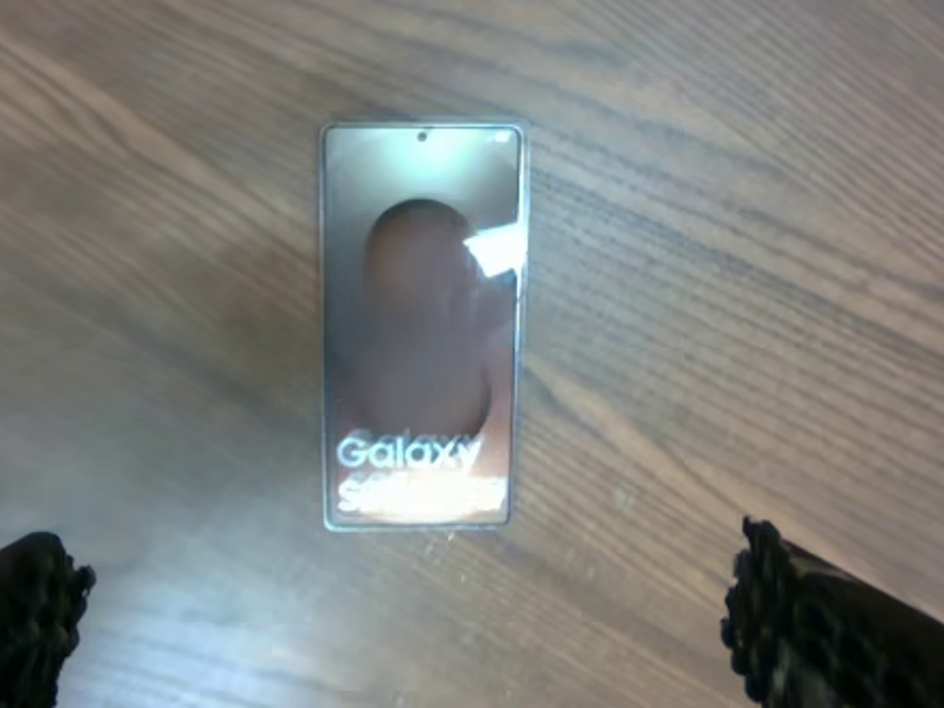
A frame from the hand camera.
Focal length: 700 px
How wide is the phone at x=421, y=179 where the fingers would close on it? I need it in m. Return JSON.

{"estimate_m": 0.08}

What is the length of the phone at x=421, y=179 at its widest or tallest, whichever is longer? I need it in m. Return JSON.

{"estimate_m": 0.16}

